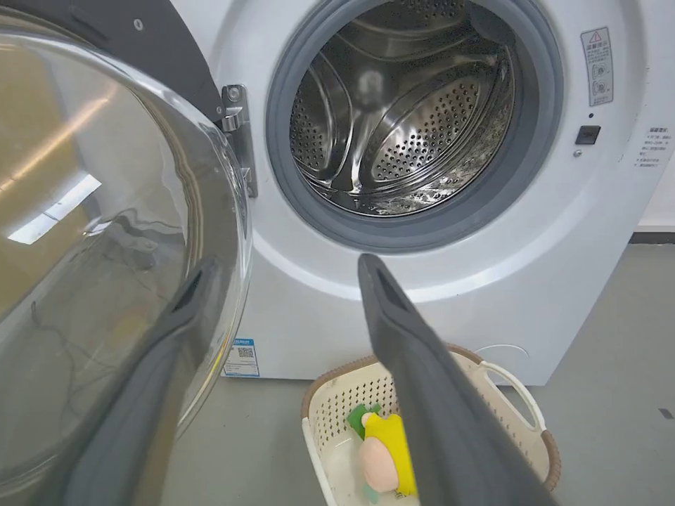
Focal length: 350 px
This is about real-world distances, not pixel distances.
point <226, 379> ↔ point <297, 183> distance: 18.0 inches
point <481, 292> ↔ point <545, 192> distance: 6.3 inches
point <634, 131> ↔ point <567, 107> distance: 3.0 inches
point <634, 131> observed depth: 15.7 inches
